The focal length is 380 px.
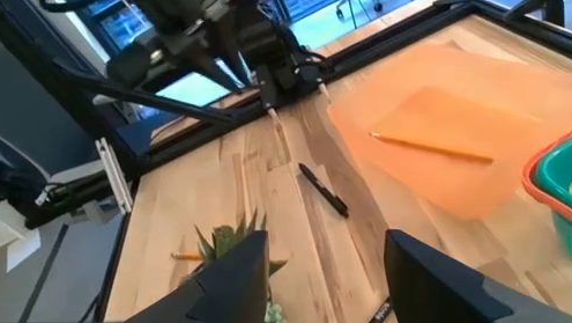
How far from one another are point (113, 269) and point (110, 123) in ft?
0.93

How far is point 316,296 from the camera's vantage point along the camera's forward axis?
39.4 centimetres

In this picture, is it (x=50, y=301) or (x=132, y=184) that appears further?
(x=50, y=301)

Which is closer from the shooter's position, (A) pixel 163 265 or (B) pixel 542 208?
(B) pixel 542 208

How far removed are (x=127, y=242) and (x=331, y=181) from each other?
35.7 centimetres

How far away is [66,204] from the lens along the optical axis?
80.1cm

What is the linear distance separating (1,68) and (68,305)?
121.0cm

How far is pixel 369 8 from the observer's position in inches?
120.48

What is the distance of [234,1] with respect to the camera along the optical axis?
373 mm

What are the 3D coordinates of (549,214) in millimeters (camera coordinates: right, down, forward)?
(253, 51, 349)

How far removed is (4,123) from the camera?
141.4cm

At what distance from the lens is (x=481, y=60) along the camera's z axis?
1.630ft

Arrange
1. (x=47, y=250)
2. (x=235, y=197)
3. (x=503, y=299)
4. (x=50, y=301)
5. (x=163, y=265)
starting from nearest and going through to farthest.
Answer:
(x=503, y=299) < (x=163, y=265) < (x=235, y=197) < (x=50, y=301) < (x=47, y=250)

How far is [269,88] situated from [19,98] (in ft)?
4.23

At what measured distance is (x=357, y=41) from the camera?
77.5 cm

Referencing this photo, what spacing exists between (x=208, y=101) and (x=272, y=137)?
282 millimetres

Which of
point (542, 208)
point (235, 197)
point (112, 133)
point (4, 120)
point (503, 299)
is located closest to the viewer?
point (503, 299)

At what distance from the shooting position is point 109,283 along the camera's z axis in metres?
0.56

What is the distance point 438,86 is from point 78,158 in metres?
1.56

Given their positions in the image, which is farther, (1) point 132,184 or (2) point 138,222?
(1) point 132,184

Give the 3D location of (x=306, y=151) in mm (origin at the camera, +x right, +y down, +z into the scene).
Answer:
(33, -16, 598)

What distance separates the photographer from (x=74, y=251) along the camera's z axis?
7.626ft

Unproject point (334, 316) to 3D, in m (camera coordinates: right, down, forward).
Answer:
(0.049, 0.156, 0.368)
